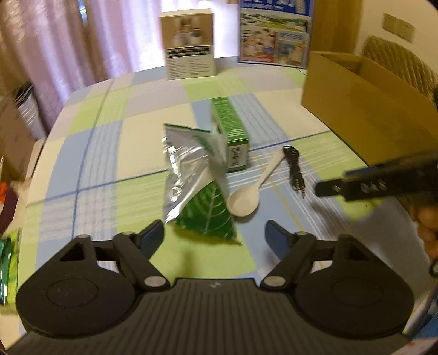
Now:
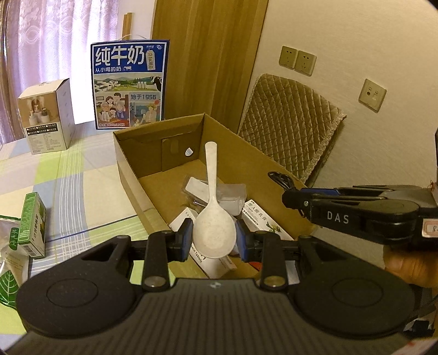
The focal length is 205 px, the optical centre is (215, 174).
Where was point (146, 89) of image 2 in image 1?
[295, 29]
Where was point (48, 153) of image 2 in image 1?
[191, 78]
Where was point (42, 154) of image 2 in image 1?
[184, 79]
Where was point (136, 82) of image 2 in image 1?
[286, 21]
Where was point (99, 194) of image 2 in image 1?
[284, 111]
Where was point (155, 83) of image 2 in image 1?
[303, 25]
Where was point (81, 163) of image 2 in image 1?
[244, 86]
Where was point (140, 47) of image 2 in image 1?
out of view
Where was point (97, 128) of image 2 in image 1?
[239, 62]
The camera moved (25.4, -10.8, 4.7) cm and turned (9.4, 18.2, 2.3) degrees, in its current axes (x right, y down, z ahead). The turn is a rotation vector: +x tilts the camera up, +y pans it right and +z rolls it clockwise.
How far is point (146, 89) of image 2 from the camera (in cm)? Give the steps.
Same point in image 1: (295, 29)
Lens distortion: too large to triangulate
Depth ≈ 53.2 cm
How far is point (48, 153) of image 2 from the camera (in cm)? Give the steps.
Same point in image 1: (191, 78)
Lens distortion: too large to triangulate
Depth ≈ 44.5 cm
